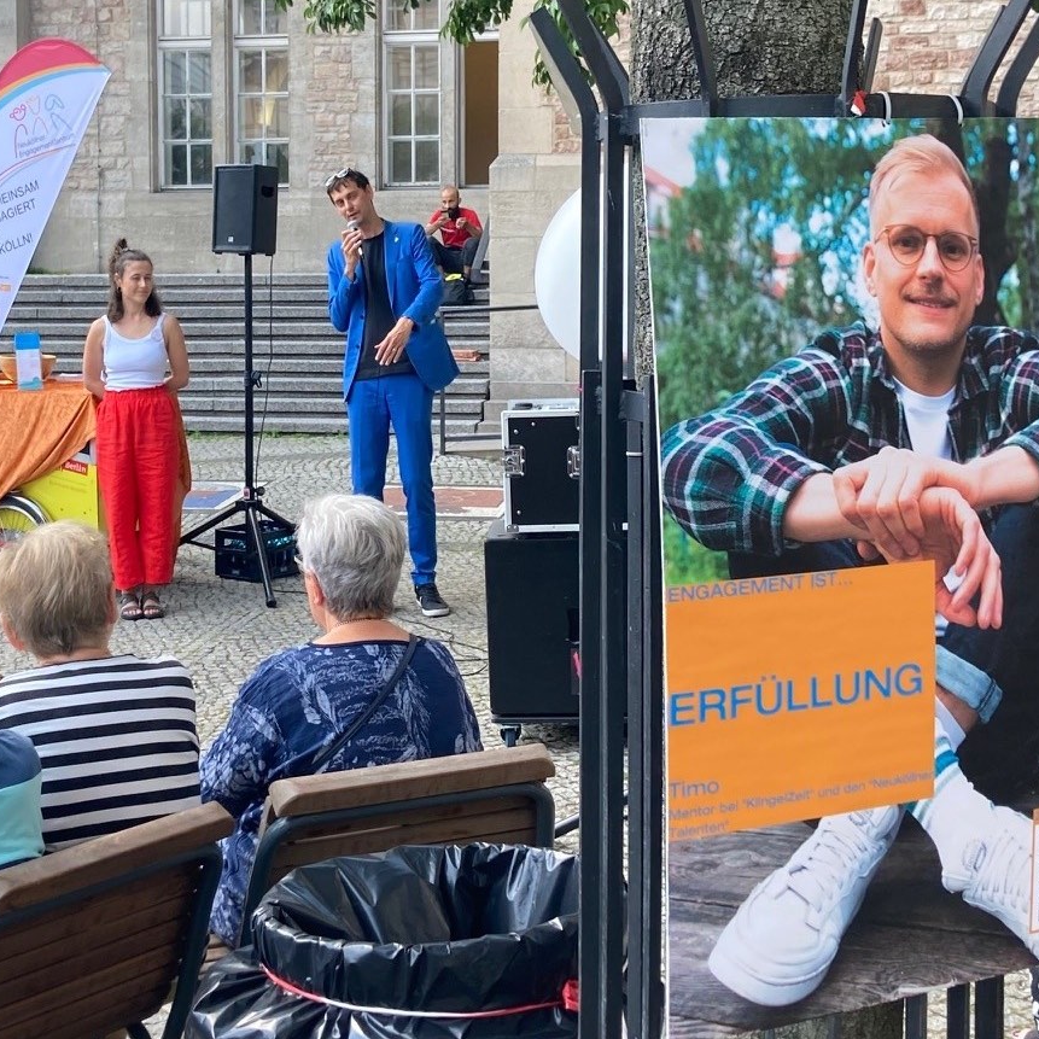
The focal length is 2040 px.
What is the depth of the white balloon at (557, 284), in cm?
480.1
